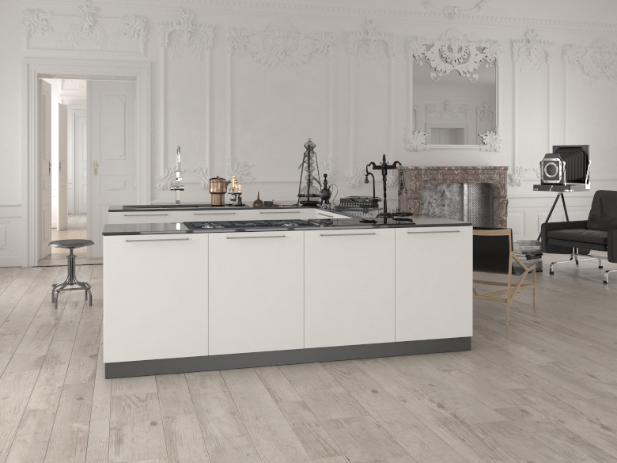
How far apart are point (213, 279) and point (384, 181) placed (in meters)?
1.71

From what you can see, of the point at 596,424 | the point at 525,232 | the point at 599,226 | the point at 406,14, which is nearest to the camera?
the point at 596,424

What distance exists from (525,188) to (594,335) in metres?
5.51

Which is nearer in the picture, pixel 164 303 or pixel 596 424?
pixel 596 424

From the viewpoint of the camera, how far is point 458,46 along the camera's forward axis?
1004 cm

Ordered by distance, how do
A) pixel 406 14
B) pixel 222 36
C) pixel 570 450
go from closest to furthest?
pixel 570 450 → pixel 222 36 → pixel 406 14

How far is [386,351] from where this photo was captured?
4793mm

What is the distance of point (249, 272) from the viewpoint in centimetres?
449

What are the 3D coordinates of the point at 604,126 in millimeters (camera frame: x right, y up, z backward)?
(4632, 1642, -10810)

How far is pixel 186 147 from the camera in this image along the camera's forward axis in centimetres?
918

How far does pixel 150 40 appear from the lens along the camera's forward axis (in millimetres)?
8928

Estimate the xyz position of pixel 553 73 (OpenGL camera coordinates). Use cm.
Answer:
(374, 241, -1049)

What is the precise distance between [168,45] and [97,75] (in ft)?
3.22

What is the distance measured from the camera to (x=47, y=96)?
951cm

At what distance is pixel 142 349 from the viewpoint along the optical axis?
4.36 metres

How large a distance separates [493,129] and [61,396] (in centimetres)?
792

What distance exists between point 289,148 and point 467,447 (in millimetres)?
6653

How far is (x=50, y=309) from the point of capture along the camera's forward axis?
248 inches

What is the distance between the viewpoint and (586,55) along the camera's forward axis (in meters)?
10.6

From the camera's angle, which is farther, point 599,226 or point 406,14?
point 406,14

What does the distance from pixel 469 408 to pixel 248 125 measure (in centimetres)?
626

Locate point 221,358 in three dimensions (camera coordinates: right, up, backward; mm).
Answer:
(-545, -796, -4503)
